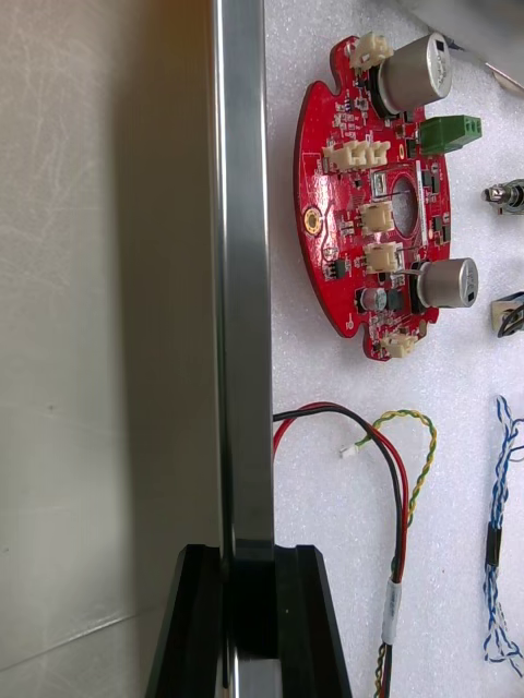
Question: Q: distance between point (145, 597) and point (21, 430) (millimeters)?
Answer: About 65 mm

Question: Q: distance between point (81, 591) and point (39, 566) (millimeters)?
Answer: About 15 mm

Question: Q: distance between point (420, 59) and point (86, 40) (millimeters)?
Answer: About 113 mm

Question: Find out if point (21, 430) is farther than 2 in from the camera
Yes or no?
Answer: Yes

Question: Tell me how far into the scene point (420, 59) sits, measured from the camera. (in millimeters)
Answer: About 151 mm

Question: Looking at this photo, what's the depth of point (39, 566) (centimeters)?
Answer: About 11.4 cm

